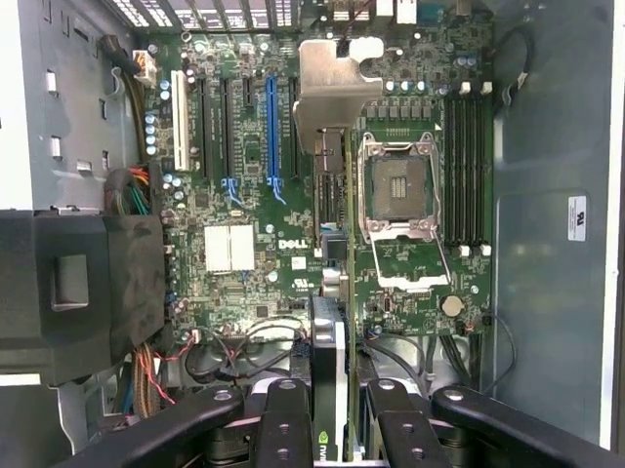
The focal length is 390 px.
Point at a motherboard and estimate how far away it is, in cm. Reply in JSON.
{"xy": [255, 210], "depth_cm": 35.7}
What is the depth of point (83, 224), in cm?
22.7
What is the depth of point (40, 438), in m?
0.232
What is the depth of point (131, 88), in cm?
32.9
